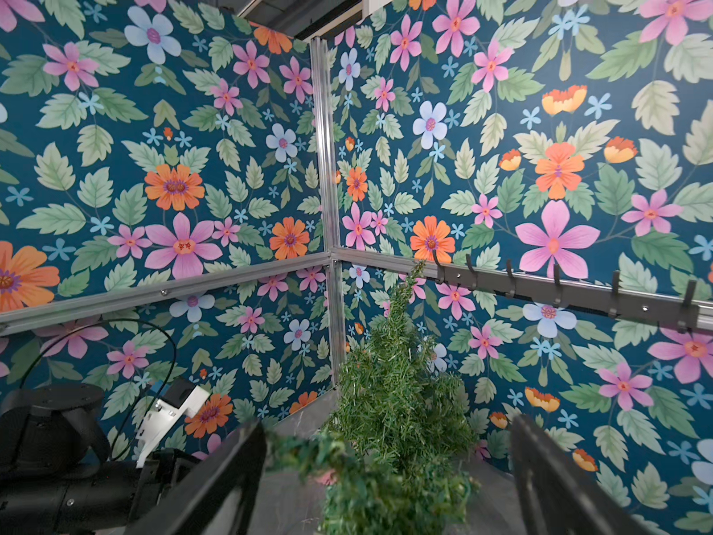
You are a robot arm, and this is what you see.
> quick check: the dark hook rail at x=562, y=291 or the spot at pixel x=205, y=315 closer to cam?
That's the dark hook rail at x=562, y=291.
> Identify the one closer to the camera: the spot at pixel x=506, y=170 or the spot at pixel x=692, y=72.
The spot at pixel x=692, y=72.
> What's the depth to the spot at pixel x=533, y=403 in cm?
The camera is 57.6 centimeters from the spot at pixel x=533, y=403.
> What distance separates the spot at pixel x=234, y=127 from the camera in cm?
72.1 centimeters.
> Which of these two is further from the camera: the spot at pixel x=484, y=232, the spot at pixel x=615, y=70?
The more distant is the spot at pixel x=484, y=232.
> Now find how far the dark hook rail at x=562, y=291 is from the spot at pixel x=234, y=127. In cm, please.
Somewhere around 75.6 centimeters.
